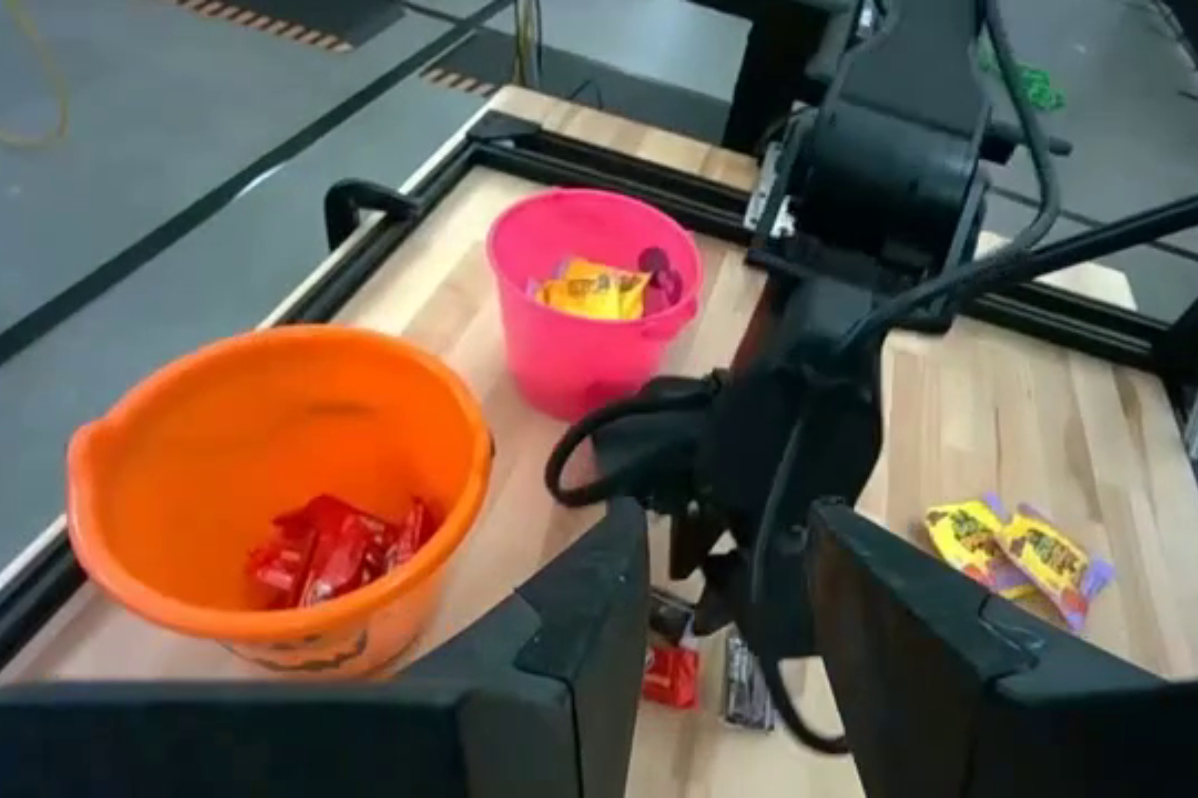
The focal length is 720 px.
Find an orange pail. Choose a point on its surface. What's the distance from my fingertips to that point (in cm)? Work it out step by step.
Where the fingertips would meet: at (731, 531), depth ≈ 11.0 cm
Orange pail: at (282, 444), depth ≈ 39.0 cm
Forward = object depth − fingertip depth = 39.0 − 11.0 = 28.0 cm
Right of the fingertips ≈ -21.9 cm
Down from the fingertips ≈ 0.2 cm
Straight-line distance = √(forward² + right² + down²) = √(28.0² + (-21.9)² + 0.2²) = 35.5 cm
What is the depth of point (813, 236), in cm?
28.0
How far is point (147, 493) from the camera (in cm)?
32.2
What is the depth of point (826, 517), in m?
0.099
